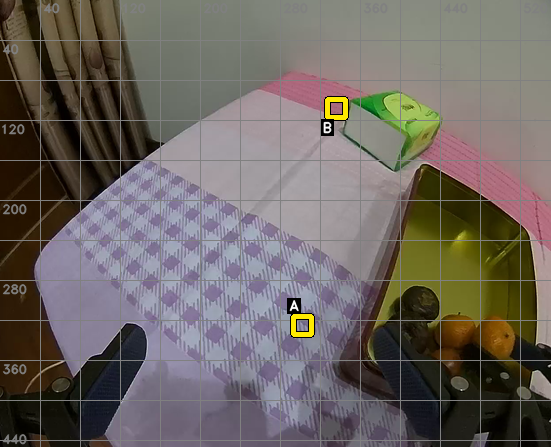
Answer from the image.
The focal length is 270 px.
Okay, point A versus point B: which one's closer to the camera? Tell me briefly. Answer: The nearer one is point A.
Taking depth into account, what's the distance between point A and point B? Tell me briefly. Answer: 37.0 cm
